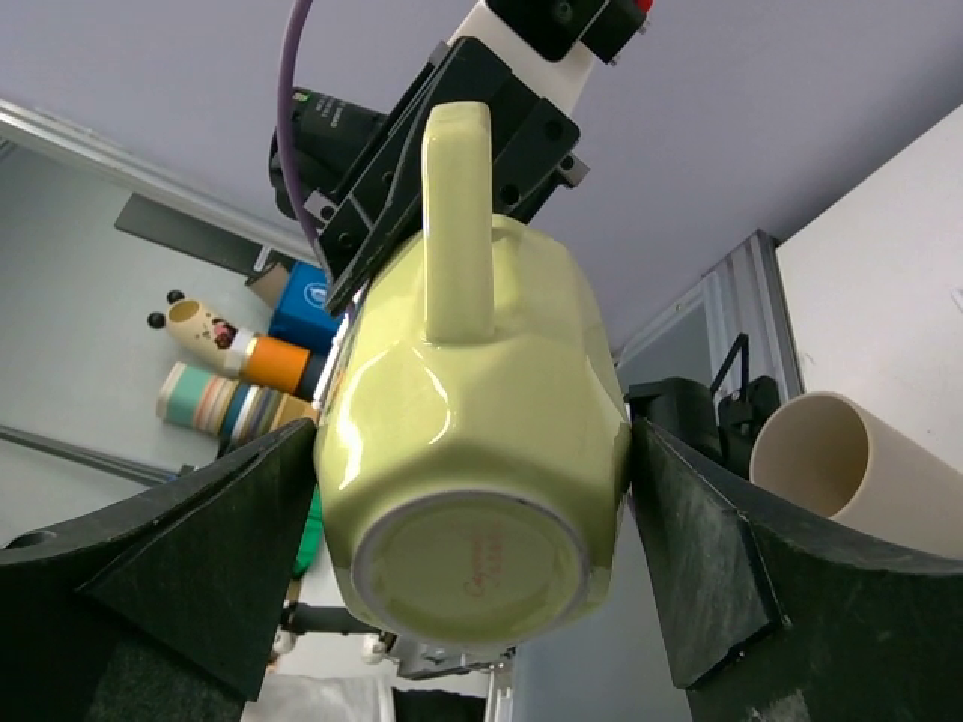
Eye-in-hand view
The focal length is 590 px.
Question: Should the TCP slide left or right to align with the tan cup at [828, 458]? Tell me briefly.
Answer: Right, I think.

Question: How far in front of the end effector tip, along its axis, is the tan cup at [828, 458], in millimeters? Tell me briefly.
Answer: Something like 125 mm.

